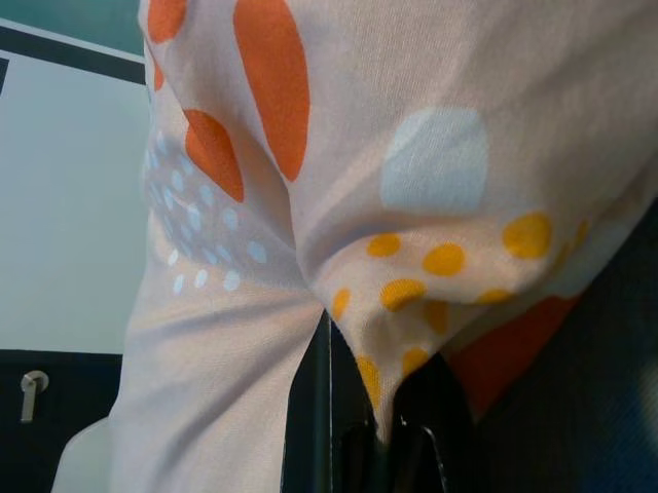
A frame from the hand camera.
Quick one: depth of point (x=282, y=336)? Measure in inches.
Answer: About 4.5 in.
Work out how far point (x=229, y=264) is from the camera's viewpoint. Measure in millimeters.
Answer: About 127 mm.
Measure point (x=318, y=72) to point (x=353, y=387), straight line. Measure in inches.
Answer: About 2.0 in.
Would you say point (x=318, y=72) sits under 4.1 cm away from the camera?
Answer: Nope.
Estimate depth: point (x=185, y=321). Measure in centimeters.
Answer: About 13.5 cm.
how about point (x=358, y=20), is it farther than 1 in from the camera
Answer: Yep.
